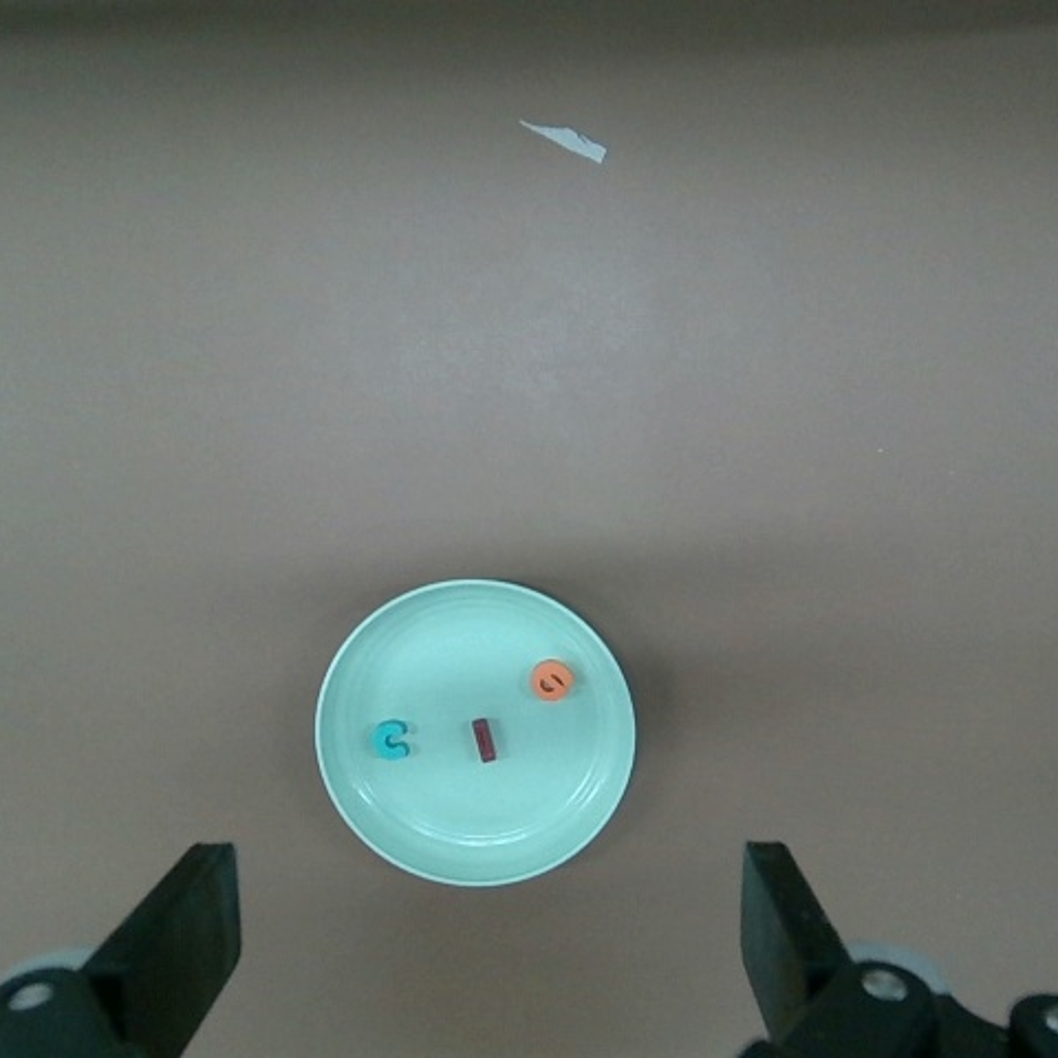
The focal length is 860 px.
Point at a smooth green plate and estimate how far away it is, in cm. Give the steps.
Position in the image: (444, 660)
Opposite edges: (316, 732), (633, 732)
Span in the image = 633 − 316 = 317 px
Physical span ≈ 19.6 cm
Distance = focal length × physical span / span in the image = 860 × 19.6 / 317 = 53.2 cm
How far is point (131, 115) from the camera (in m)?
0.506
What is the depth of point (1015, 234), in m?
0.514
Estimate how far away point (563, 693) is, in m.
0.537
